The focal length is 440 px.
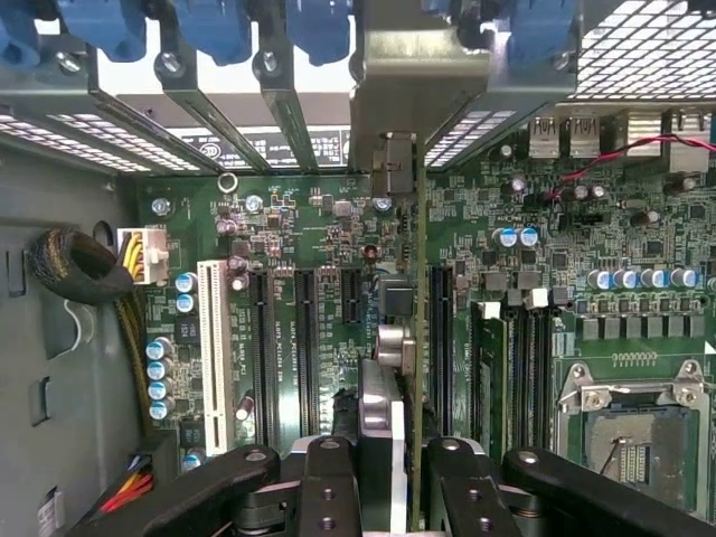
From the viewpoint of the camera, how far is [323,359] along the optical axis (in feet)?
0.670

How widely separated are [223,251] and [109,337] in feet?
0.195

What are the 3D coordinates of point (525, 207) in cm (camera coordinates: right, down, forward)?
(7.8, -3.1, 20.3)

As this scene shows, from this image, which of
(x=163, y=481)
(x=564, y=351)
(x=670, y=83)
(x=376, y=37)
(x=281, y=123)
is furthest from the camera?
(x=564, y=351)

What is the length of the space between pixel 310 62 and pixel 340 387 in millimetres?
152

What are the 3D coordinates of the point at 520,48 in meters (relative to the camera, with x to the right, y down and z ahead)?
(0.032, -0.044, 0.086)

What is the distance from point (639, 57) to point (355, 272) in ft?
0.409

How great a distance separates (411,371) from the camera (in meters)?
0.126

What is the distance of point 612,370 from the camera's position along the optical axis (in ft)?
0.688

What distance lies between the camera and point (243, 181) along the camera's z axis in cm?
19.8

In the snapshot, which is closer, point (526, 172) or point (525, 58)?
point (525, 58)

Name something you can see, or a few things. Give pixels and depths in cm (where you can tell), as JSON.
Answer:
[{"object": "gpu", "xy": [405, 335]}, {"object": "empty CPU socket", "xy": [631, 442], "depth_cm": 21.1}, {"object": "motherboard", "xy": [627, 224], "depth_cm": 20.6}]

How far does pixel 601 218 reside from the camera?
7.67 inches

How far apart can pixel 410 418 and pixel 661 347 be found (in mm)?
159

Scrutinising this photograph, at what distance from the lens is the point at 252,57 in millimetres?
89

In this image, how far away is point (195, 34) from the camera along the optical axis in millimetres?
80

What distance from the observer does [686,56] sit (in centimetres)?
12.4
